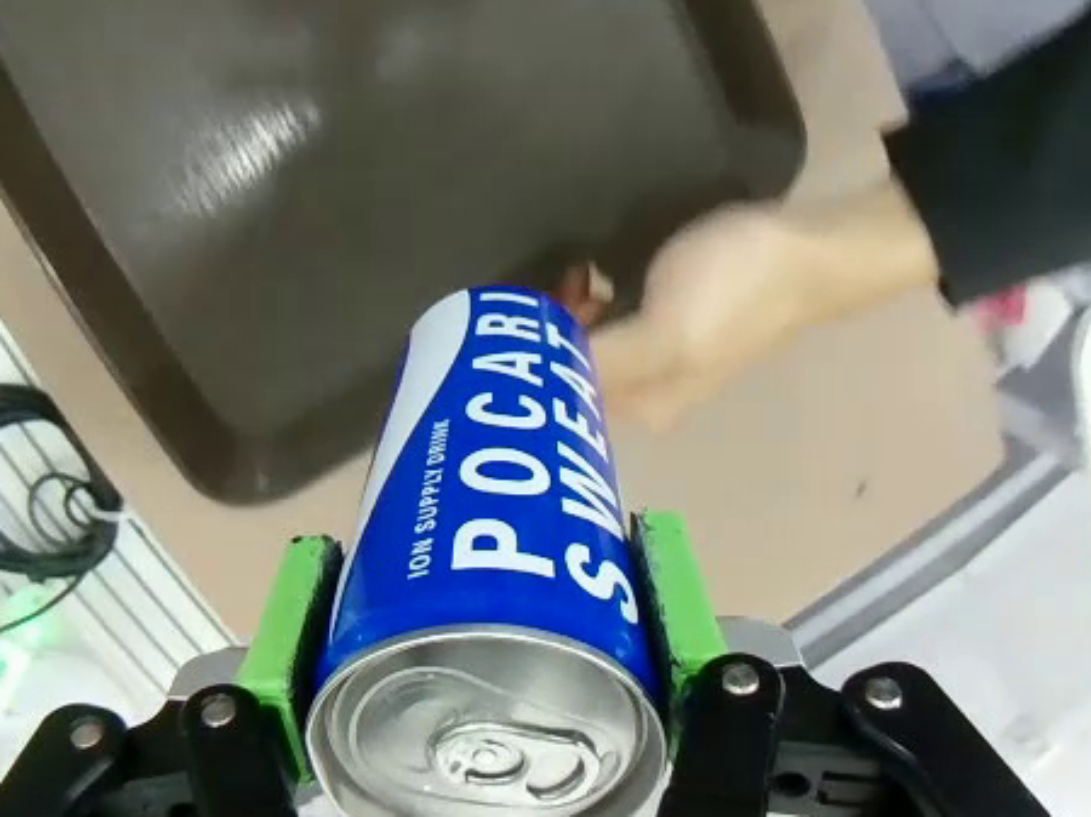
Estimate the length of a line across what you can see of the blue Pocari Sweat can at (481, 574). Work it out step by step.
Physical span ≈ 4.2 cm
Edges: (341, 587), (631, 562)
Apparent span = √((631 − 341)² + (587 − 562)²) = 291 px
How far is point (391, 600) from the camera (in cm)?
10.9
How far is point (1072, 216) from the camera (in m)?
0.283
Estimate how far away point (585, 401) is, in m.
0.169
